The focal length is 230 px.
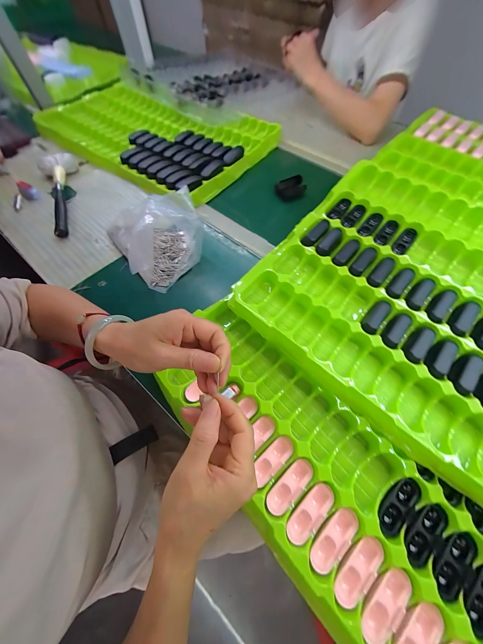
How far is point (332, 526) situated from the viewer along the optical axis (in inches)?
9.56

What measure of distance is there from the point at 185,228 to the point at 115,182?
0.244 meters

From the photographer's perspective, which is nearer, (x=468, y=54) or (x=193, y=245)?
(x=193, y=245)

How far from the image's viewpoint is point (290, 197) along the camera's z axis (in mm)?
529

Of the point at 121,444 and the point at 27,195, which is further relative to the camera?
the point at 27,195

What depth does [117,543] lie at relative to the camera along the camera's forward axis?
1.027ft

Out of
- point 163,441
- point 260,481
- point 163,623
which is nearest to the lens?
point 163,623

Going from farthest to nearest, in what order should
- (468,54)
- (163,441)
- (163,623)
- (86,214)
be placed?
(468,54)
(86,214)
(163,441)
(163,623)

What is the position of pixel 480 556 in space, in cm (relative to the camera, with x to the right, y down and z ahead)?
(24.1, 23.7, 22.8)

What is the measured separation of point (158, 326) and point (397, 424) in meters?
0.283

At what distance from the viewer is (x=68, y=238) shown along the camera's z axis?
44.9 centimetres

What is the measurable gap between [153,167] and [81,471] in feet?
1.853

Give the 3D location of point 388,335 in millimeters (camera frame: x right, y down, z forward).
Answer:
(200, 18, 307)

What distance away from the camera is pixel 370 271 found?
1.204 ft

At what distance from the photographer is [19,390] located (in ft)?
0.674

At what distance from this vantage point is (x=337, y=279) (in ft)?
1.164

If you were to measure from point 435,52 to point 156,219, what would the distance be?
992 mm

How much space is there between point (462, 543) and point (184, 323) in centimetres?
36.7

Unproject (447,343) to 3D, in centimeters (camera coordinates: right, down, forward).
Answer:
(27.4, 2.9, 30.1)

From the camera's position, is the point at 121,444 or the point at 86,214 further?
the point at 86,214

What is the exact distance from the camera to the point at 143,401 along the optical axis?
1.386 ft

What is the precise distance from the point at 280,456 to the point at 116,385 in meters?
0.320

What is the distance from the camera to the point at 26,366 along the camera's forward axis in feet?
0.744
